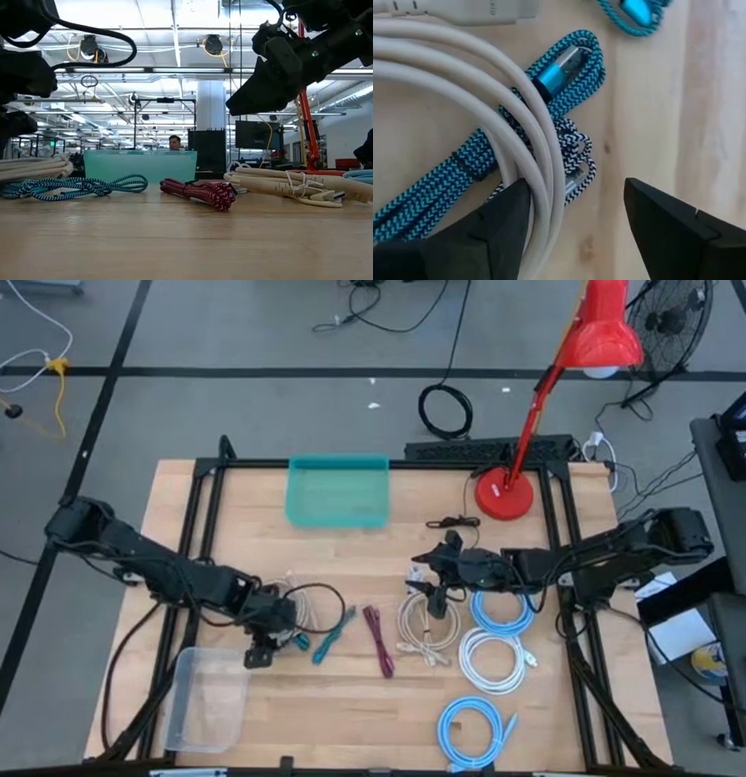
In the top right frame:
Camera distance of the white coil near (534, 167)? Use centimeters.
10.1 centimeters.
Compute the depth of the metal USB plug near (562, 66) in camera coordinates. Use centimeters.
11.5 centimeters.
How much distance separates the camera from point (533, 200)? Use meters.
0.104 meters.
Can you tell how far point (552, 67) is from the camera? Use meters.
0.114 meters.
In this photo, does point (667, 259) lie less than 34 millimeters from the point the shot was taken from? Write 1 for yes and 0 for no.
0
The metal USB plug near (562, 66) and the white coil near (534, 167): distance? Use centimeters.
4.8 centimeters.
